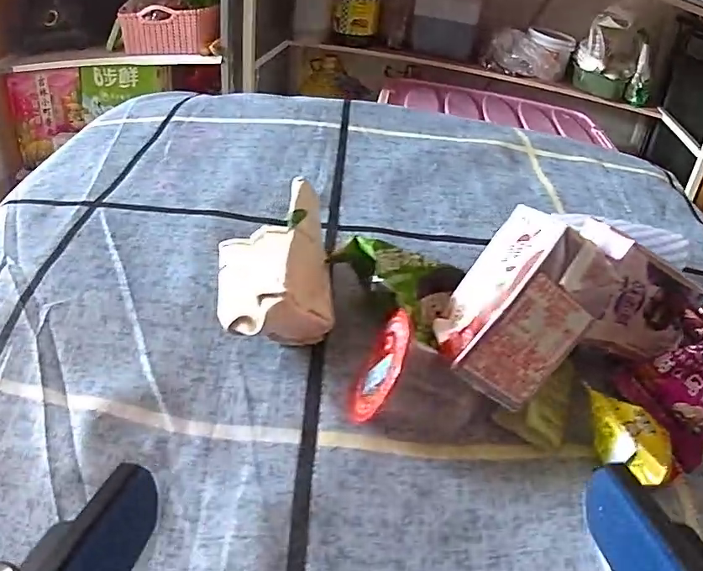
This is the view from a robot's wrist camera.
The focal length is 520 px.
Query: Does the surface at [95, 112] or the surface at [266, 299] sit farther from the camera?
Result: It's the surface at [95, 112].
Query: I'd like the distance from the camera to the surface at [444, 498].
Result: It's 182 mm away.
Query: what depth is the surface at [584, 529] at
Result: 170 mm, roughly.
